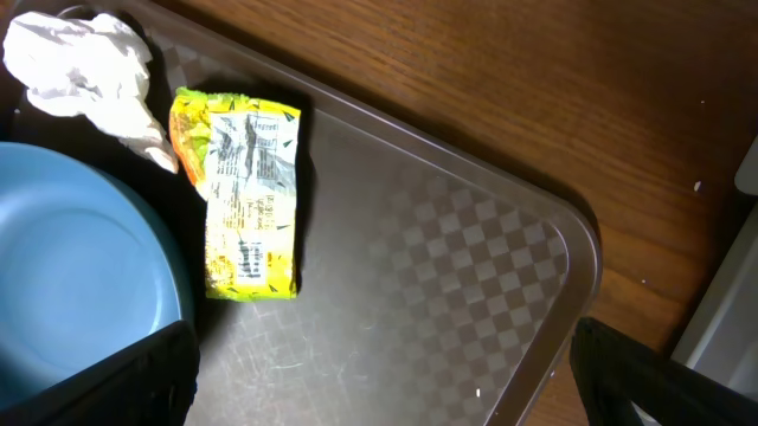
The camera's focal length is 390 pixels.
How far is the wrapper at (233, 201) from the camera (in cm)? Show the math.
Actual size ≈ 12.7 cm
Edges: (231, 299), (236, 93)
Size in pixels = √((236 - 231)² + (299 - 93)²) = 206 px
Depth = focal length × actual size / size in pixels = 390 × 12.7 / 206 = 24.0 cm
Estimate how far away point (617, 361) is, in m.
0.078
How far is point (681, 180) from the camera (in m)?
0.245
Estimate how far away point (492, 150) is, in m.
0.248
